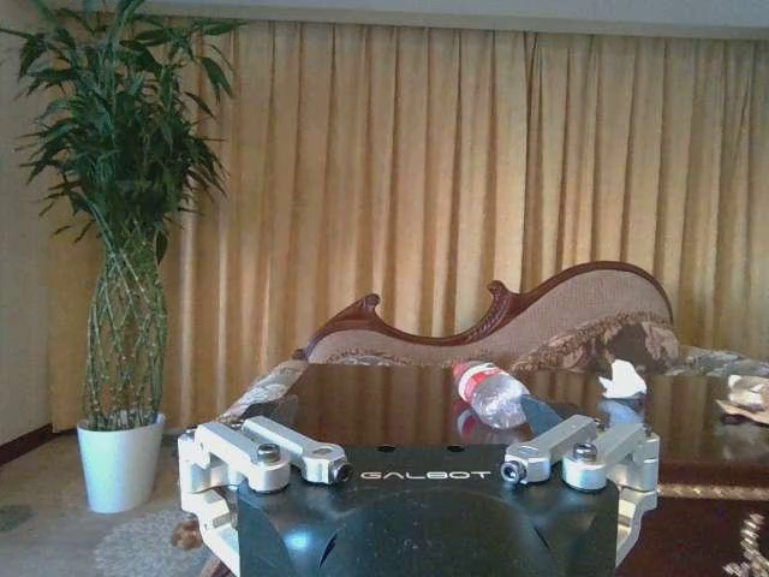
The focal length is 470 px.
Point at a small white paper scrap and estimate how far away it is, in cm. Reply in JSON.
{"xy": [626, 385], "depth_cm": 74.8}
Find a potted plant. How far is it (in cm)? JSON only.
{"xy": [132, 161], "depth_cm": 186.2}
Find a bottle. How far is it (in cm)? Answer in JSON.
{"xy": [489, 390], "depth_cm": 62.7}
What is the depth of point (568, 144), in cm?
266.4
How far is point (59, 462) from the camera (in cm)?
232.5
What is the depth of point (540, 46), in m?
2.63
